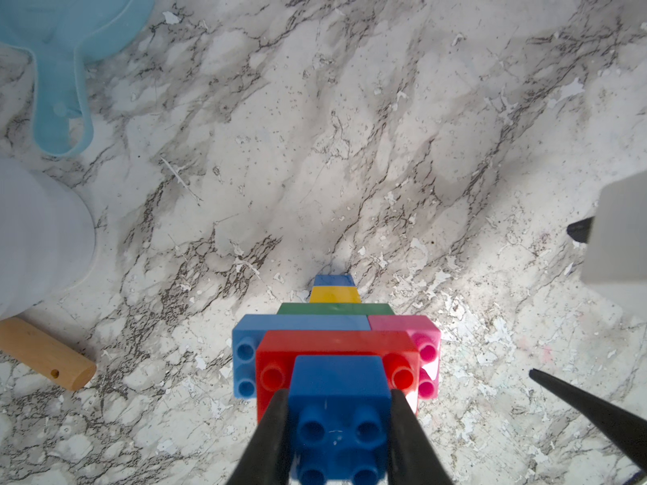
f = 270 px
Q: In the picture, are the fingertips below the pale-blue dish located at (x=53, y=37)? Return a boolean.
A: True
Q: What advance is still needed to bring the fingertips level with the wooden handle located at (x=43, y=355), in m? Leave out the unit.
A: 0.09
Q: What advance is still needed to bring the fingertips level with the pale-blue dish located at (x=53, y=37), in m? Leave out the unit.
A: 0.18
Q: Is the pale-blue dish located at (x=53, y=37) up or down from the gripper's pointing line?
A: up
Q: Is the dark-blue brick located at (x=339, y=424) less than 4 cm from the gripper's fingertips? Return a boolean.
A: True
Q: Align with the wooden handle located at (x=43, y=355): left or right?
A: left
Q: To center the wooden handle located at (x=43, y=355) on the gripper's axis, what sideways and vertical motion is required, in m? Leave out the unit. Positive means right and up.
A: (-0.23, -0.08)
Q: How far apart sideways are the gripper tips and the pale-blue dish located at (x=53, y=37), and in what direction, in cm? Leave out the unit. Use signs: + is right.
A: -21
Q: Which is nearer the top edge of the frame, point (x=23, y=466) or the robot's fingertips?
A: The robot's fingertips
